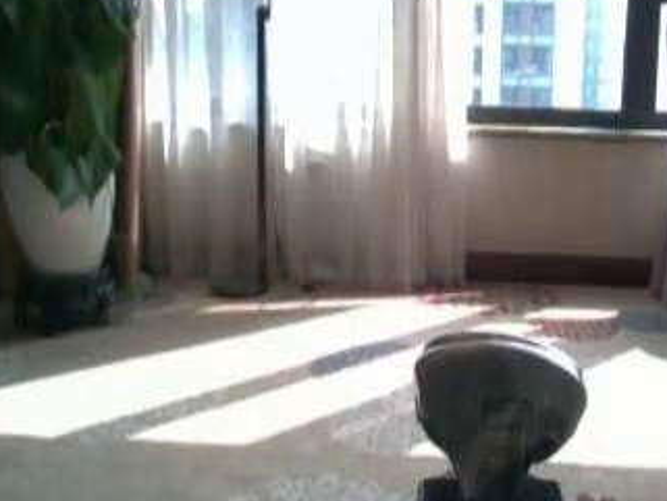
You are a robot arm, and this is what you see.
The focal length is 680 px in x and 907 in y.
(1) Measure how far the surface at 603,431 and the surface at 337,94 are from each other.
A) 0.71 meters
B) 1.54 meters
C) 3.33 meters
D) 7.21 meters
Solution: B) 1.54 meters
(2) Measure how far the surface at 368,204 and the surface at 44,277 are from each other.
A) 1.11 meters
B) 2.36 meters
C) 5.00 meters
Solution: A) 1.11 meters
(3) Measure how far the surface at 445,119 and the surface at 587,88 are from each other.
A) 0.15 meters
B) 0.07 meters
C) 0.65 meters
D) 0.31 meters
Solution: C) 0.65 meters
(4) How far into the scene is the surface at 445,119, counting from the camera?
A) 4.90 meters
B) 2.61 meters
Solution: B) 2.61 meters
